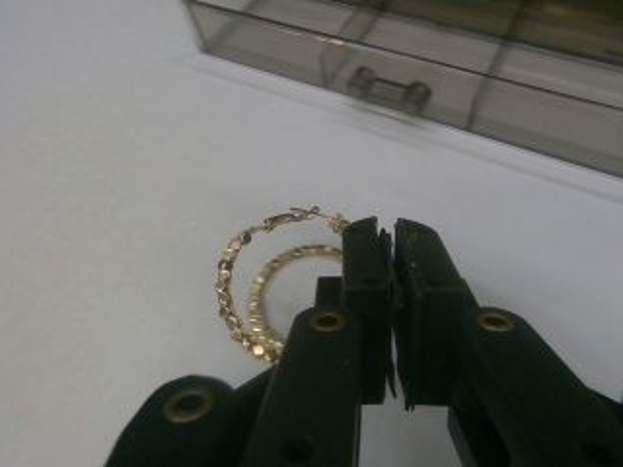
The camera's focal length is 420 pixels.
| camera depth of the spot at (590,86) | 18.5 cm |
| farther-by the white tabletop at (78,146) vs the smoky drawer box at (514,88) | 5.3 cm |
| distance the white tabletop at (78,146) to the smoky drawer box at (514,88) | 19.2 cm |
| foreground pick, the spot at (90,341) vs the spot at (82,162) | The spot at (90,341) |
